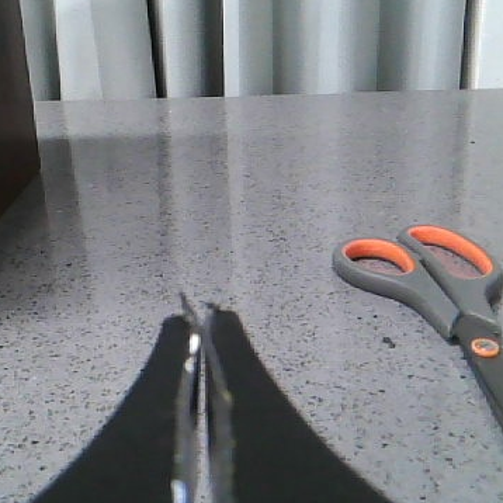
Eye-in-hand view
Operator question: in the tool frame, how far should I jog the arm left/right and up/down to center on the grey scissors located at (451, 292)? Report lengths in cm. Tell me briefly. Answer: You'd move 11.9 cm right and 9.3 cm down.
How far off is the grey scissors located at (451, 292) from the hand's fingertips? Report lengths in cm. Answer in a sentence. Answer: The distance from the fingertips to the grey scissors located at (451, 292) is 23.6 cm.
